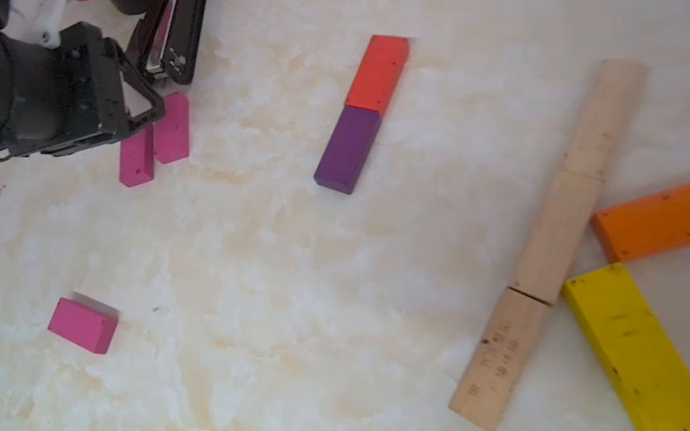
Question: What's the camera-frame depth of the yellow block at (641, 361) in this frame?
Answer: 244 millimetres

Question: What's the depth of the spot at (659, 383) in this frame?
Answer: 240 millimetres

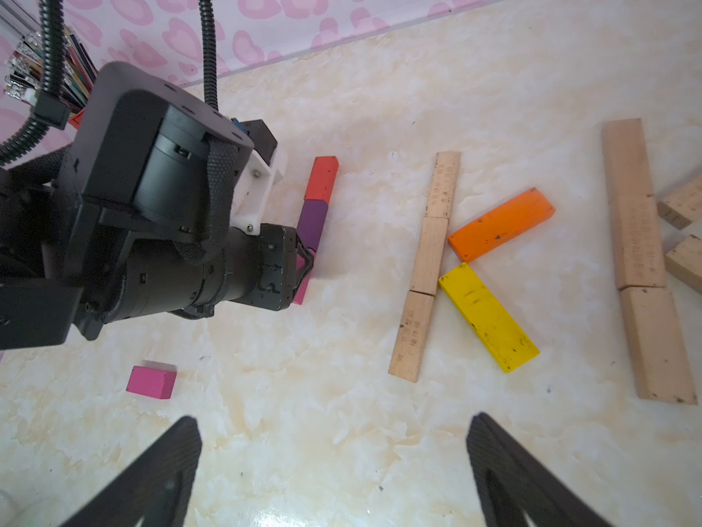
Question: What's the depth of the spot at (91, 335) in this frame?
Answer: 159 millimetres

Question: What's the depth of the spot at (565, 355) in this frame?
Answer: 255 millimetres

